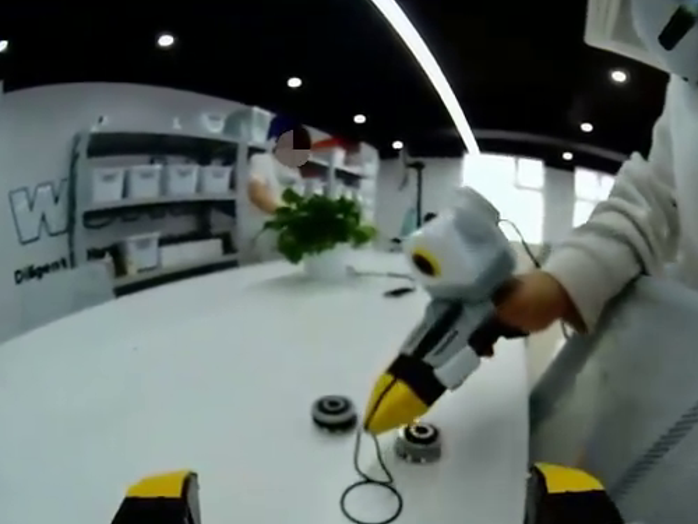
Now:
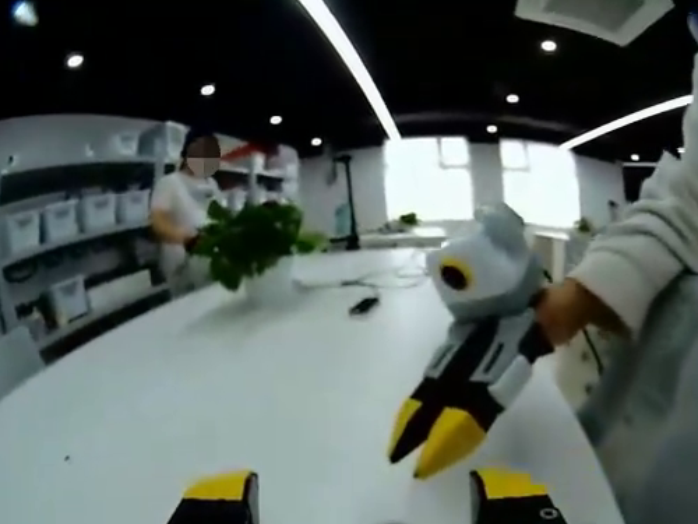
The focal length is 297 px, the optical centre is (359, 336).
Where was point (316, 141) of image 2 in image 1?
[397, 144]
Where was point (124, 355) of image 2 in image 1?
[193, 298]
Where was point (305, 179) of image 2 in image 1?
[382, 179]
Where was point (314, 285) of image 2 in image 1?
[364, 272]
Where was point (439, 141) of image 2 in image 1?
[516, 161]
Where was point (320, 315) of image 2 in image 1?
[360, 293]
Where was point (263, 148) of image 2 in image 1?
[344, 144]
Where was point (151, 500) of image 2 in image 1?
[194, 373]
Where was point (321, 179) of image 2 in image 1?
[395, 182]
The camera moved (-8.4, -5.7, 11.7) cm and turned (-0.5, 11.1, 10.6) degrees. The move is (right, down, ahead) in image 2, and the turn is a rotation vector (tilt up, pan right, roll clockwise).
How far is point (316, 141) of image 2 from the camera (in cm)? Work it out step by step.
In image 1: (397, 144)
Lens distortion: too large to triangulate
Depth ~ 438.7 cm
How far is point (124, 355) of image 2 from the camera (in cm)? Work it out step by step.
In image 1: (193, 298)
Lens distortion: too large to triangulate
Depth ~ 53.0 cm
